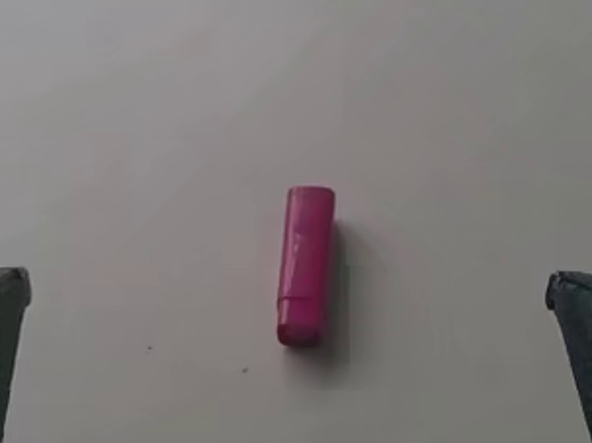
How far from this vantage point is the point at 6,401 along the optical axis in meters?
0.093

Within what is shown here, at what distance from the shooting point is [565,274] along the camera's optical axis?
0.350ft

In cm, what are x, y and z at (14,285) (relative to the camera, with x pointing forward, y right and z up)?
(9.7, -3.7, -0.8)

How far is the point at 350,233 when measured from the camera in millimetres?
181

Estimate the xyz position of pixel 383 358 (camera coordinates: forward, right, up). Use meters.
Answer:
(0.164, 0.018, -0.029)

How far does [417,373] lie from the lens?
161 millimetres

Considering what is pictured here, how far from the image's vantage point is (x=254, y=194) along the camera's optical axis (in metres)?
0.187

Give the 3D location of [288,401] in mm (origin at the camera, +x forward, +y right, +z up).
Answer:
(160, -2, -37)

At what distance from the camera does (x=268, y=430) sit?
0.156m

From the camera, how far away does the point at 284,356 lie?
0.165 metres

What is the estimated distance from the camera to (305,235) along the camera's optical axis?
0.168 meters

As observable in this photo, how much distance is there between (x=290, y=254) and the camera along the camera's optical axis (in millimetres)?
166
